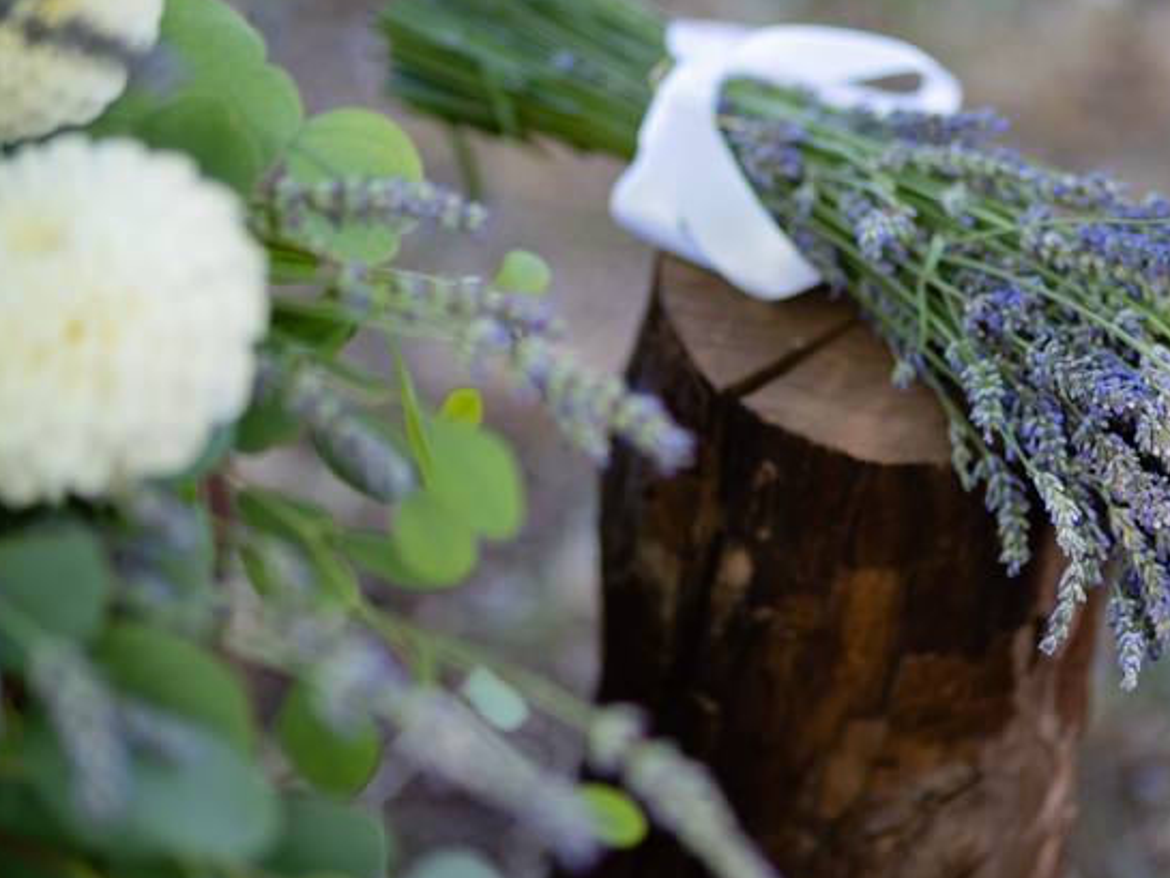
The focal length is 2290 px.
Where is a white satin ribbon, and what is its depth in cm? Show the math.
Location: (700, 159)
Edges: (640, 237), (876, 35)
Span in the image = √((876 − 640)² + (237 − 35)²) = 311 px
Physical span ≈ 9.5 cm
Distance = focal length × physical span / span in the image = 2290 × 9.5 / 311 = 70.0 cm
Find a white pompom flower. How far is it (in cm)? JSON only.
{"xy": [76, 320], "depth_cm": 43.8}
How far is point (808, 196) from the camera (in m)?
0.67
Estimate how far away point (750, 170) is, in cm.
70.1
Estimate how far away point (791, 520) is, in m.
0.64
